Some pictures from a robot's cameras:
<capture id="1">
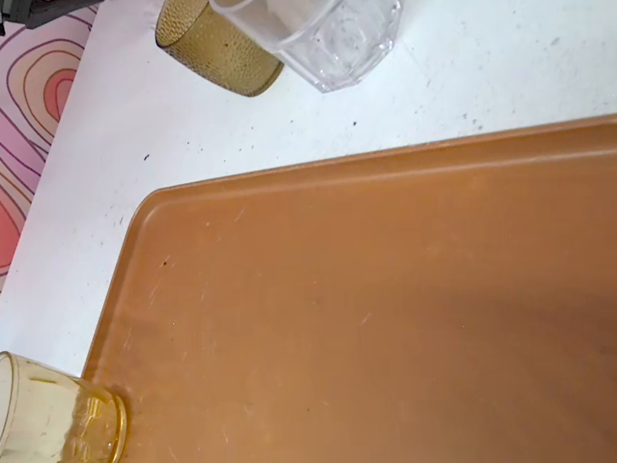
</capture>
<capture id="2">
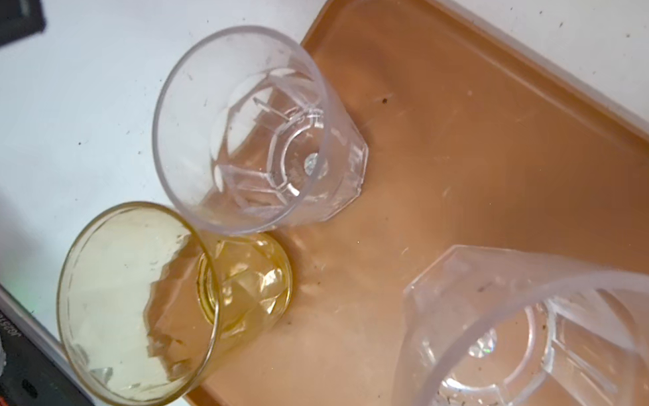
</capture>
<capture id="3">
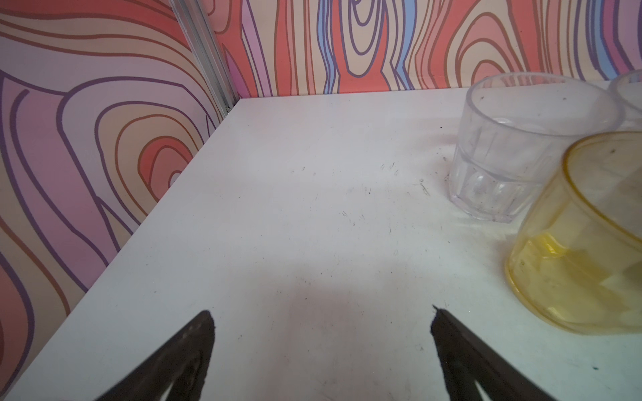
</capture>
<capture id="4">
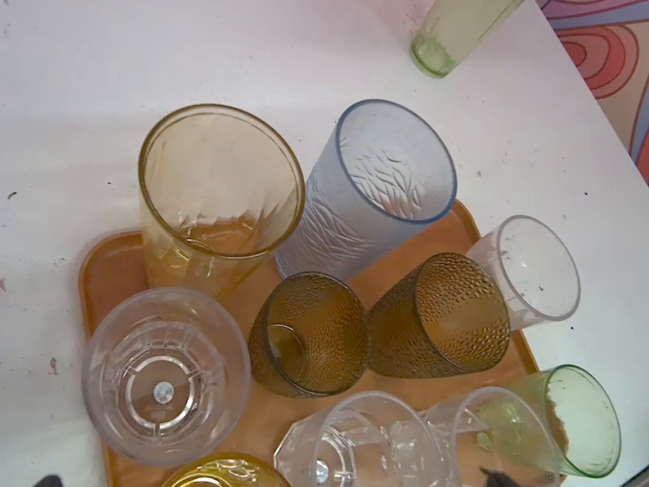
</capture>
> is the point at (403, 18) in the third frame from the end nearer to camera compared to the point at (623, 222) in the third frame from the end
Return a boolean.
False
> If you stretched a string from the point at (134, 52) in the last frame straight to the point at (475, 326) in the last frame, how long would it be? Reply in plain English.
The real-world distance between the point at (134, 52) in the last frame and the point at (475, 326) in the last frame is approximately 14.5 inches.
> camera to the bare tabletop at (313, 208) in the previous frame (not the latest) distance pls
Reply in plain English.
Looking through the camera, the bare tabletop at (313, 208) in the previous frame (not the latest) is about 9.3 inches away.
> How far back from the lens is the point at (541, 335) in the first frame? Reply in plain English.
From the lens, the point at (541, 335) in the first frame is about 7.7 inches away.
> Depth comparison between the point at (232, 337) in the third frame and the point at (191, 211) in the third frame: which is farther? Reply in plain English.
Out of the point at (232, 337) in the third frame and the point at (191, 211) in the third frame, the one further from the camera is the point at (191, 211) in the third frame.
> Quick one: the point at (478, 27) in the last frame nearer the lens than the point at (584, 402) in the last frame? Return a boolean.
False
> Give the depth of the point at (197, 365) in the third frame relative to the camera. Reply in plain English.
Along the camera's viewing axis, the point at (197, 365) in the third frame is 3.3 inches out.
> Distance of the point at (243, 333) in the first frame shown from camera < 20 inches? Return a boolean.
True
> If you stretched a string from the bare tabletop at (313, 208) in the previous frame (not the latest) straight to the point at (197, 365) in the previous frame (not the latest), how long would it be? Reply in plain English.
The real-world distance between the bare tabletop at (313, 208) in the previous frame (not the latest) and the point at (197, 365) in the previous frame (not the latest) is approximately 6.4 inches.
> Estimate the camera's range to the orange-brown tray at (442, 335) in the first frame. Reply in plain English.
Measured from the camera, the orange-brown tray at (442, 335) in the first frame is 8.5 inches away.
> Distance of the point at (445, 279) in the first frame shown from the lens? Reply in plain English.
The camera's distance to the point at (445, 279) in the first frame shown comes out to 8.9 inches.
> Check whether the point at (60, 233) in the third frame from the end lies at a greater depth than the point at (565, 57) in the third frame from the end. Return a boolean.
True
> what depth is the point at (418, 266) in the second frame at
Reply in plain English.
The estimated depth of the point at (418, 266) in the second frame from the camera is 10.0 inches.
